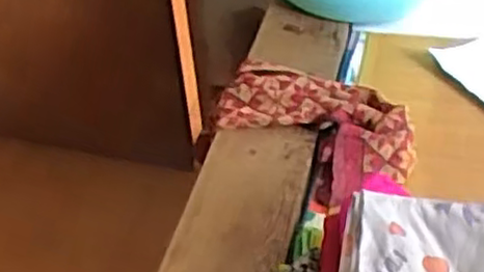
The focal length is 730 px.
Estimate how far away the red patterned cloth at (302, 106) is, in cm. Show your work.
Endpoints: (218, 95), (414, 153)
Physical size ≈ 27.4 cm
Apparent size = √((414 − 218)² + (153 − 95)²) = 204 px
Depth = focal length × physical size ÷ apparent size = 730 × 27.4 ÷ 204 = 98.0 cm
